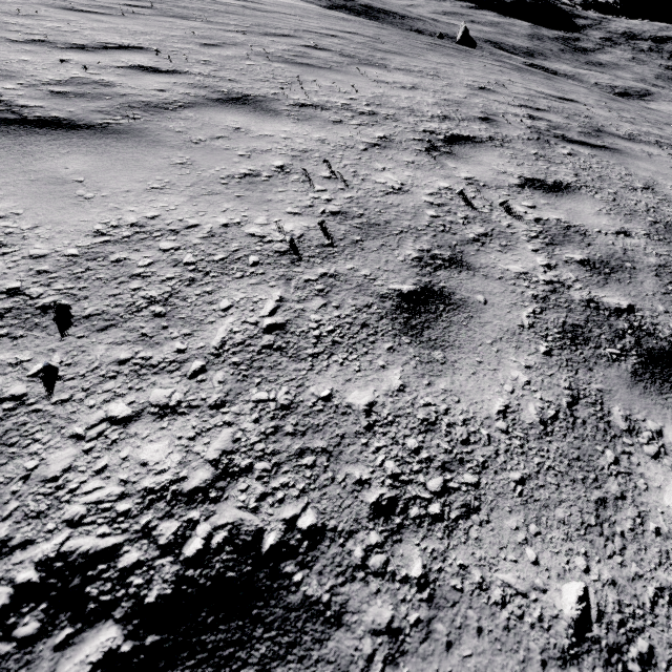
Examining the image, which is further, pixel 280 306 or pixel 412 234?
pixel 412 234

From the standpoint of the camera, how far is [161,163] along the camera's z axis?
2.11m

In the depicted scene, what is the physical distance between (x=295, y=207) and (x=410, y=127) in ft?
7.55

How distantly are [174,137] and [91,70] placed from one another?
1817 mm

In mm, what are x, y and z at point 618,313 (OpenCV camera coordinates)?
(1473, -118, 1749)

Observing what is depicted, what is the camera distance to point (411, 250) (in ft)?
5.96

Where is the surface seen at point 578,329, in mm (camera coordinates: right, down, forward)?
(1149, -32, 1595)

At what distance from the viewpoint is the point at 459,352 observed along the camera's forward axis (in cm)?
135

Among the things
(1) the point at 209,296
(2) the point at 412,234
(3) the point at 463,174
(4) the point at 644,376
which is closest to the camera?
(1) the point at 209,296

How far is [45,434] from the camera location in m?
0.90

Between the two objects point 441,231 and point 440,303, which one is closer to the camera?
point 440,303

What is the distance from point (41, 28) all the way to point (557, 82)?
624 inches

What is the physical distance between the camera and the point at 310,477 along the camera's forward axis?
0.92 m

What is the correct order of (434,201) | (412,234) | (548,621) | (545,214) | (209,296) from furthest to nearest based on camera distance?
(545,214)
(434,201)
(412,234)
(209,296)
(548,621)

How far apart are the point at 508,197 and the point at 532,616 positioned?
8.62ft

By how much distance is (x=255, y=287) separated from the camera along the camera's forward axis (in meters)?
1.43

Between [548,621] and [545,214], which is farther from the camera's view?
[545,214]

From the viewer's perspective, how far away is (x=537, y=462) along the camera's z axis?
3.53ft

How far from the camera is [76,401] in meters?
0.97

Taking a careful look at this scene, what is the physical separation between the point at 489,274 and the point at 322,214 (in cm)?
98

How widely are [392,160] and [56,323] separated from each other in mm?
2540

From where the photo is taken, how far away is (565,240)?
87.9 inches

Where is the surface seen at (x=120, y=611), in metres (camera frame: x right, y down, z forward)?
(-0.44, 0.56, 0.69)
